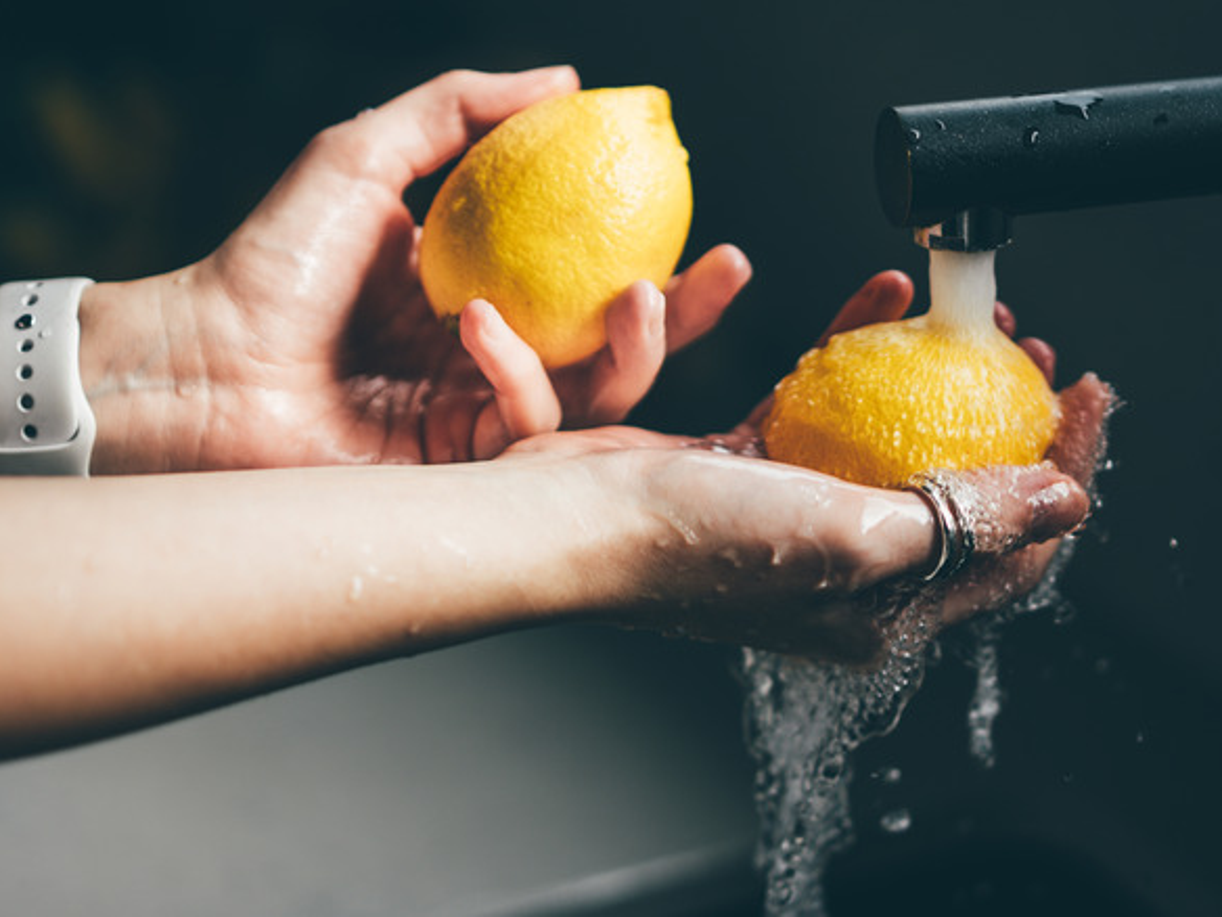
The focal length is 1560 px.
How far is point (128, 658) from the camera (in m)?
0.311
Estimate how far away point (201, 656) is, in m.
0.318
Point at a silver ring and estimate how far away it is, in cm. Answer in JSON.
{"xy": [944, 526], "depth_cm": 34.6}
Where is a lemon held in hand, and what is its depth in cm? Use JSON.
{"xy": [917, 390], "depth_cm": 35.8}
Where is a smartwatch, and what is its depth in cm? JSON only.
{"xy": [32, 382], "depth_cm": 42.2}
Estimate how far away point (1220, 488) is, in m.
0.457
